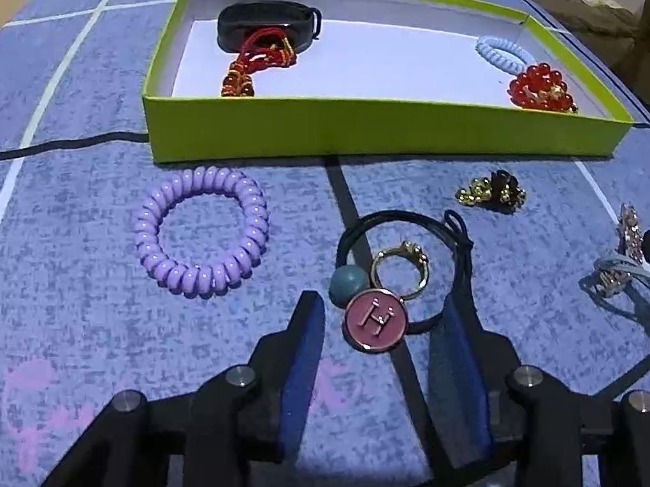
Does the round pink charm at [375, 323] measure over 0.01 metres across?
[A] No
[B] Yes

[B]

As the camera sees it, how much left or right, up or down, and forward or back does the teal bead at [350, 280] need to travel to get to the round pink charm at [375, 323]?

0.008 metres right, 0.013 metres down, 0.007 metres back

